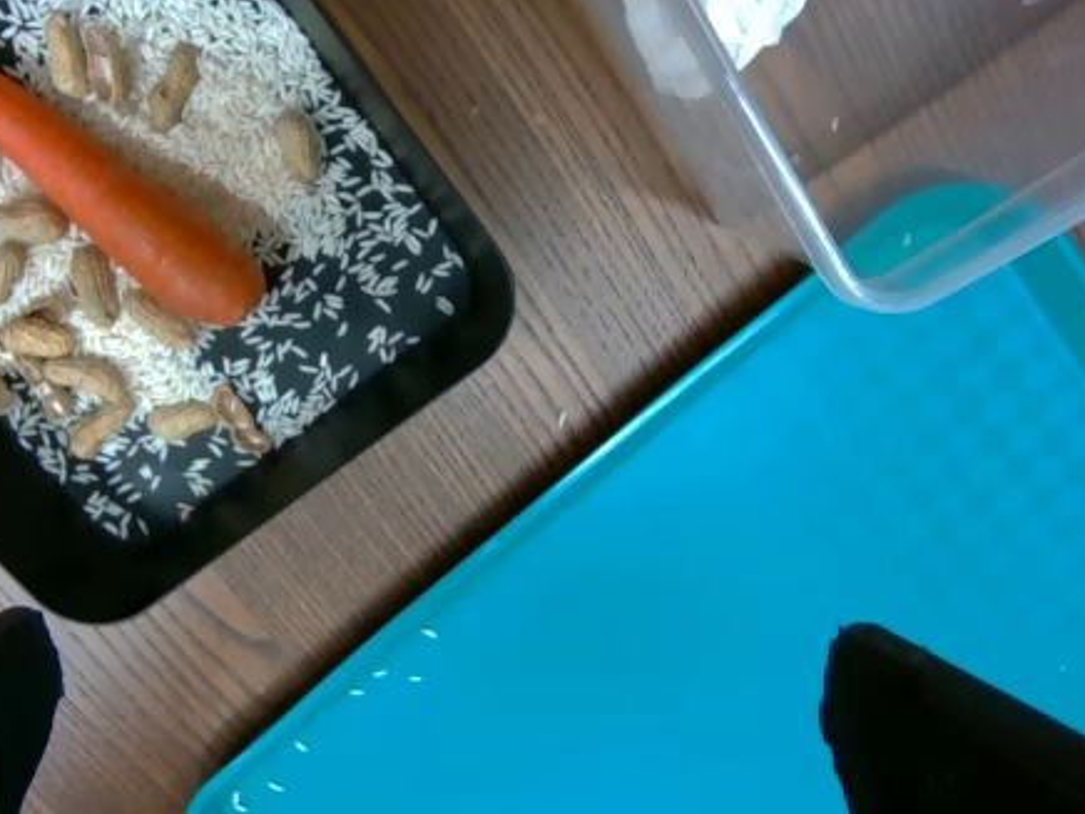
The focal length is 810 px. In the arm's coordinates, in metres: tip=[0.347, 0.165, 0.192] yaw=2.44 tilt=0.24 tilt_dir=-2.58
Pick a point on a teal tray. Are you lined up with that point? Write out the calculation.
Teal tray: at (934, 474)
Where the gripper would land: (398, 338)
Offset right in the picture ≈ 0.206 m
Offset up in the picture ≈ -0.054 m
Picture right, in the arm's axes = (cos(yaw), sin(yaw)) = (cos(2.44), sin(2.44)) = (-0.764, 0.645)
Picture up, in the arm's axes = (-sin(yaw), cos(yaw)) = (-0.645, -0.764)
Move = offset right · picture right + offset up · picture up = 0.206 · (-0.764, 0.645) + (-0.054) · (-0.645, -0.764) = (-0.123, 0.174) m
Goal = tip + move = (0.347, 0.165) + (-0.123, 0.174) = (0.224, 0.339) m
Length of the move = √((-0.123)² + 0.174²) = 0.213 m
Lined up (within 0.02 m)? 0.213 ≥ 0.02, so no
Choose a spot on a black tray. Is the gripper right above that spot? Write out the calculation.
Black tray: at (95, 576)
Where the gripper would land: (398, 338)
Offset right in the picture ≈ -0.107 m
Offset up in the picture ≈ -0.083 m
Picture right, in the arm's axes = (cos(yaw), sin(yaw)) = (cos(2.44), sin(2.44)) = (-0.764, 0.645)
Picture up, in the arm's axes = (-sin(yaw), cos(yaw)) = (-0.645, -0.764)
Move = offset right · picture right + offset up · picture up = -0.107 · (-0.764, 0.645) + (-0.083) · (-0.645, -0.764) = (0.135, -0.006) m
Goal = tip + move = (0.347, 0.165) + (0.135, -0.006) = (0.482, 0.159) m
Length of the move = √(0.135² + (-0.006)²) = 0.135 m
Lined up (within 0.02 m)? 0.135 ≥ 0.02, so no
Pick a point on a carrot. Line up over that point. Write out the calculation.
Carrot: at (145, 225)
Where the gripper would land: (398, 338)
Offset right in the picture ≈ -0.077 m
Offset up in the picture ≈ 0.041 m
Picture right, in the arm's axes = (cos(yaw), sin(yaw)) = (cos(2.44), sin(2.44)) = (-0.764, 0.645)
Picture up, in the arm's axes = (-sin(yaw), cos(yaw)) = (-0.645, -0.764)
Move = offset right · picture right + offset up · picture up = -0.077 · (-0.764, 0.645) + 0.041 · (-0.645, -0.764) = (0.032, -0.081) m
Goal = tip + move = (0.347, 0.165) + (0.032, -0.081) = (0.379, 0.084) m
Length of the move = √(0.032² + (-0.081)²) = 0.087 m
Lined up before the move (within 0.02 m)? 0.087 ≥ 0.02, so no
